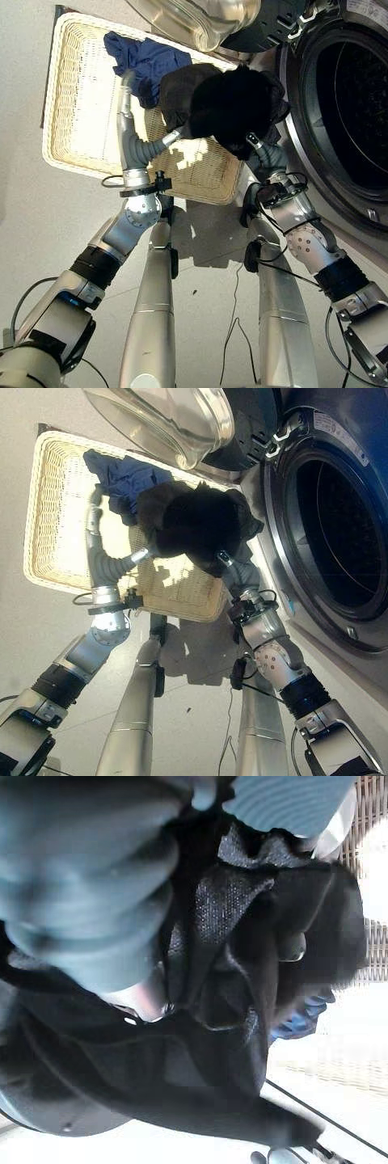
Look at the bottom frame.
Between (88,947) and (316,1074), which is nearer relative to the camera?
(88,947)

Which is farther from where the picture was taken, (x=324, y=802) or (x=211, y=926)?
(x=211, y=926)

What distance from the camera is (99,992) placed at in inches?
2.79

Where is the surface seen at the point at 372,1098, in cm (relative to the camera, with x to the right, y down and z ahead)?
(28.9, 20.7, 39.4)

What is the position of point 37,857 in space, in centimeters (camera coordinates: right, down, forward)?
(-2.2, -1.6, 3.8)

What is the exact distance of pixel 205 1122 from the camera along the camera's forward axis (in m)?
0.10

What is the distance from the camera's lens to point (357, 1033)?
1.261 ft

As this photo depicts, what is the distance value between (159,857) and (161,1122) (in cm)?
9.7

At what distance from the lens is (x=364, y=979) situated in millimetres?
336

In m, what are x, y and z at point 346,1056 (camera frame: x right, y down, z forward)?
(0.258, 0.146, 0.420)

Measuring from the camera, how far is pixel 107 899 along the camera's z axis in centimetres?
4.7

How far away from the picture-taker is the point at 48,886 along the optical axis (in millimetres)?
42

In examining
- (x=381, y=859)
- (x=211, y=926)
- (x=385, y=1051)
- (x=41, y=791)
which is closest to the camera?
(x=41, y=791)

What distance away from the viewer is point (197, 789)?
59mm

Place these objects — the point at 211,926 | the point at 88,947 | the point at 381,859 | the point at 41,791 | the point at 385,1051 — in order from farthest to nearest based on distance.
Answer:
1. the point at 385,1051
2. the point at 381,859
3. the point at 211,926
4. the point at 88,947
5. the point at 41,791

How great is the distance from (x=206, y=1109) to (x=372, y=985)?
33.1 centimetres

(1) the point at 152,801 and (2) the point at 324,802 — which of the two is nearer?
(1) the point at 152,801

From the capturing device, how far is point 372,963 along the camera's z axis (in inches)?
12.66

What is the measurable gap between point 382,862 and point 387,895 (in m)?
0.04

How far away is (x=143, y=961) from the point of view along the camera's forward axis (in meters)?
0.06

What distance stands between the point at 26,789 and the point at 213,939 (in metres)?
0.06

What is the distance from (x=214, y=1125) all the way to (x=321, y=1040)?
0.39m
